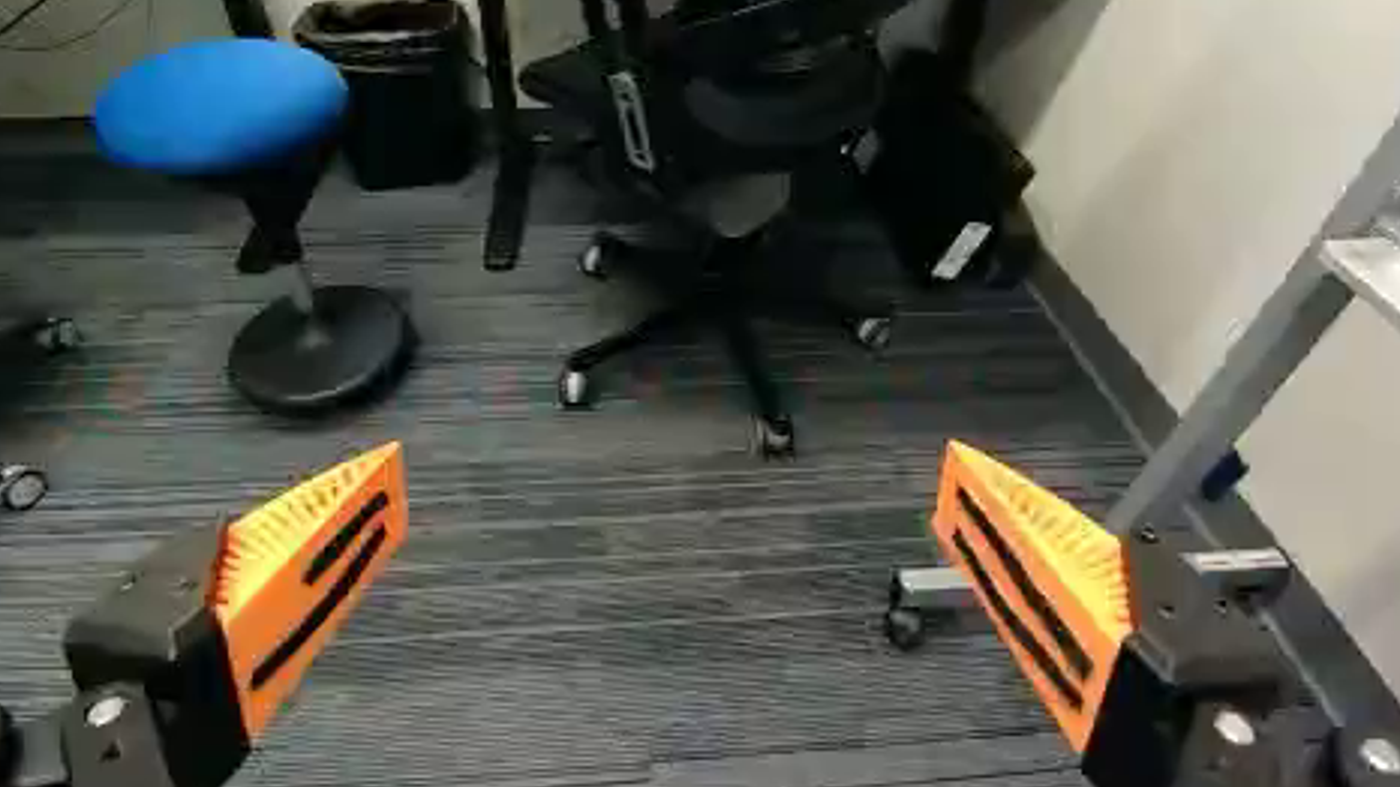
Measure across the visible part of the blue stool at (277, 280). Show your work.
Real size ≈ 58.1 cm
Edge pixels: (198, 44), (320, 408)
Apparent size = √((320 − 198)² + (408 − 44)²) = 384 px
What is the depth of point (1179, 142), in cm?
116.0
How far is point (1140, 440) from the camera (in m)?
1.239
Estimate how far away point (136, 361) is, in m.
1.351
